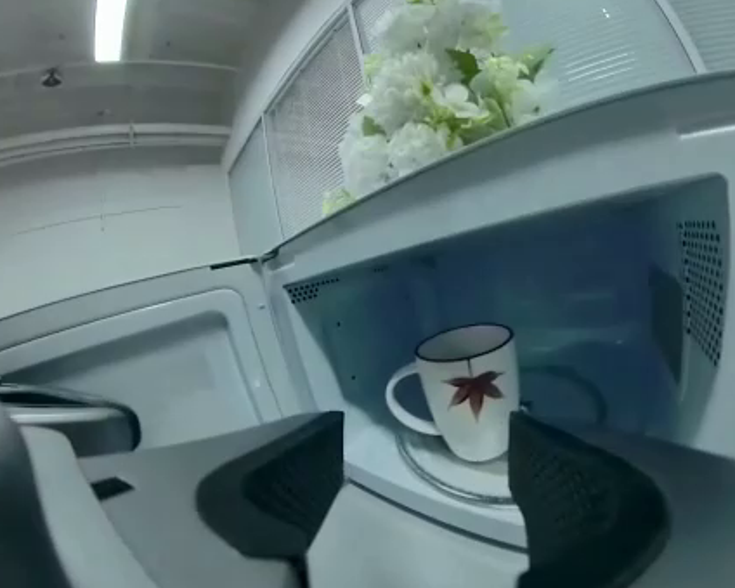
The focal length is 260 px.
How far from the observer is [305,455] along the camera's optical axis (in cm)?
7.4

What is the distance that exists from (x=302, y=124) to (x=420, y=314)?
60.88 inches

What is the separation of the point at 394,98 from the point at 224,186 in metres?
3.107

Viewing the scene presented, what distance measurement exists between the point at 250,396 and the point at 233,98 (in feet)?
10.287

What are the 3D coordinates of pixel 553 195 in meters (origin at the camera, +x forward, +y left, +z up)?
(0.075, -0.065, 0.036)

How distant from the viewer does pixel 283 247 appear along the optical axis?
217mm

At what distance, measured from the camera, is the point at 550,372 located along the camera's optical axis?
0.257m

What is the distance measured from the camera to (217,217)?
8.310ft

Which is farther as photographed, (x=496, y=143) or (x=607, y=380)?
(x=607, y=380)

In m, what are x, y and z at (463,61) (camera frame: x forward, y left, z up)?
(0.101, -0.044, 0.120)

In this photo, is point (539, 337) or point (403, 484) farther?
point (539, 337)

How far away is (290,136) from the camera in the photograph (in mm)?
1541

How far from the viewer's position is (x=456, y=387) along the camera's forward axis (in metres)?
0.158

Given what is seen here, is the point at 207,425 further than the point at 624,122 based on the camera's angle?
Yes

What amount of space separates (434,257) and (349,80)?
119.6 cm

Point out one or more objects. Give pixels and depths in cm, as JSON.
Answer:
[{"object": "white cup", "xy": [472, 387], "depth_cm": 15.4}]

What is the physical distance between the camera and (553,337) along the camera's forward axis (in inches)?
11.78

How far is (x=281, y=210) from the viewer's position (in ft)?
5.860
